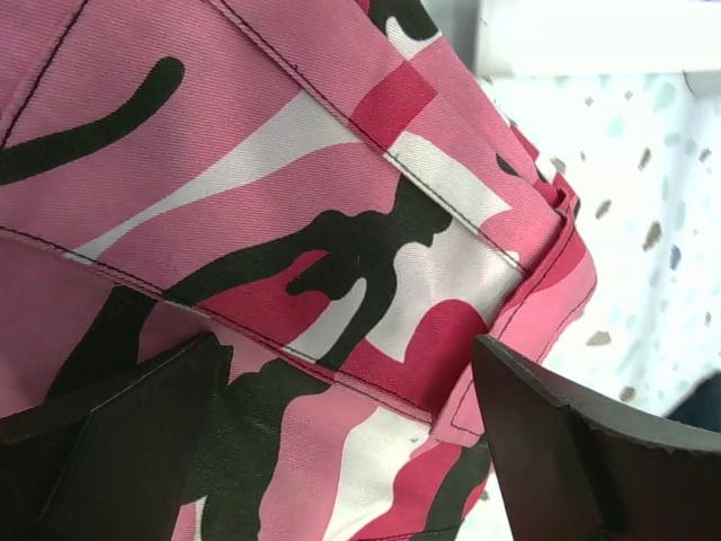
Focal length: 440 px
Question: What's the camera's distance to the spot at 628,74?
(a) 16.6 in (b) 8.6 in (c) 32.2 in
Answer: (b) 8.6 in

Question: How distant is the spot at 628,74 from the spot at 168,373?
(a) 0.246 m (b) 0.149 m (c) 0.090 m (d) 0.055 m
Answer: (a) 0.246 m

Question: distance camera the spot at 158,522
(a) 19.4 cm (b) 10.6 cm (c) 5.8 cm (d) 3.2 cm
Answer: (b) 10.6 cm

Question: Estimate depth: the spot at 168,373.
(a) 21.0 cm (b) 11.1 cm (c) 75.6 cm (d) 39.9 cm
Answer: (b) 11.1 cm

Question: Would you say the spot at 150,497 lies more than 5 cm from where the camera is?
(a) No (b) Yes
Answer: (b) Yes

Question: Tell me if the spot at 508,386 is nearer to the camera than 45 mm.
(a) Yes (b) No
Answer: (b) No

